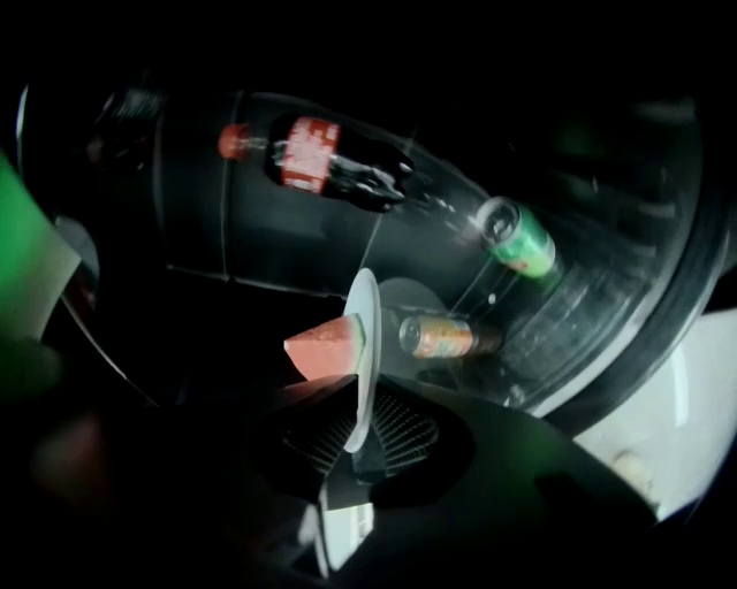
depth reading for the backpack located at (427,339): No backpack in view.
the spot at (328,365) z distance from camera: 0.135 metres.
